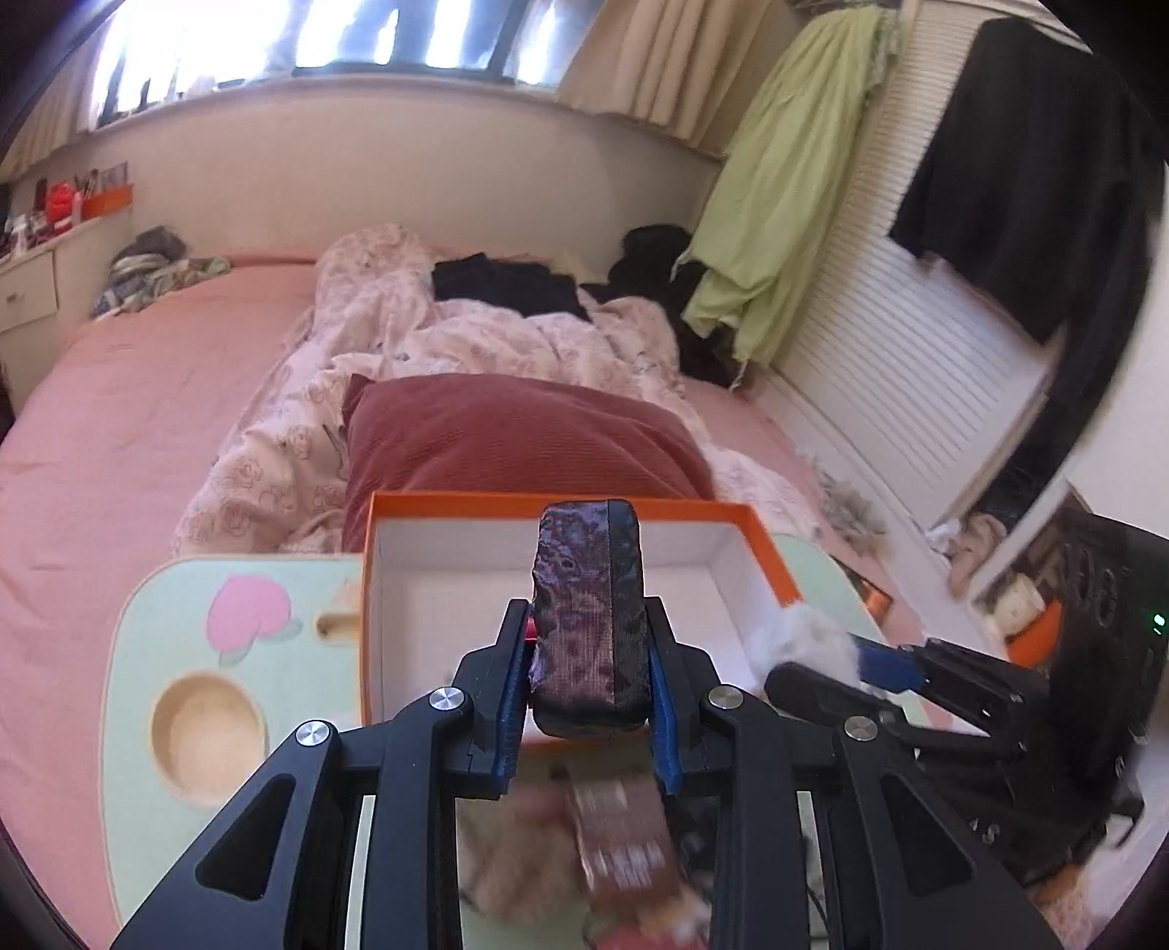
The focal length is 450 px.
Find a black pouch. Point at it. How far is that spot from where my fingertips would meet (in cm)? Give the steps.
Where the fingertips would meet: at (583, 614), depth: about 13.1 cm
Black pouch: at (590, 664), depth: about 8.9 cm
Forward = object depth - fingertip depth = 8.9 - 13.1 = -4.2 cm
Right of the fingertips: about 0.2 cm
Down from the fingertips: about 0.0 cm
Straight-line distance = sqrt(forward^2 + right^2 + down^2) = sqrt((-4.2)^2 + 0.2^2 + 0.0^2) = 4.2 cm
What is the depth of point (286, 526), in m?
0.340
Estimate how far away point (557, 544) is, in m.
0.107
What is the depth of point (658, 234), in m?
1.167
